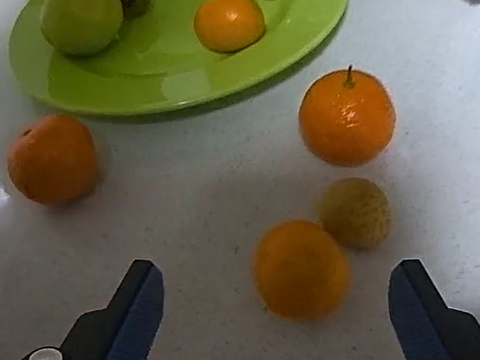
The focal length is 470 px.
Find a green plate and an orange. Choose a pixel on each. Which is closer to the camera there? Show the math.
Green plate: at (157, 67), depth: about 25.0 cm
Orange: at (300, 268), depth: about 14.6 cm
Comparison: 14.6 < 25.0
Closer: orange
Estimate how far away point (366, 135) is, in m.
0.184
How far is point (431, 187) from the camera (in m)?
0.193
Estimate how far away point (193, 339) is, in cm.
15.7
